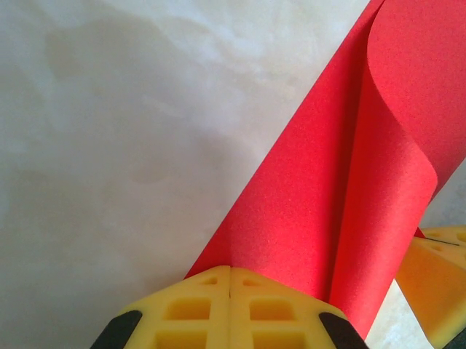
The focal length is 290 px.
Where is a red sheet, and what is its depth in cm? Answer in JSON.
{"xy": [324, 219], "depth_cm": 10.4}
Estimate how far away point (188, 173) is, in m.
0.076
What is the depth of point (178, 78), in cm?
6.6
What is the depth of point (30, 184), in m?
0.060
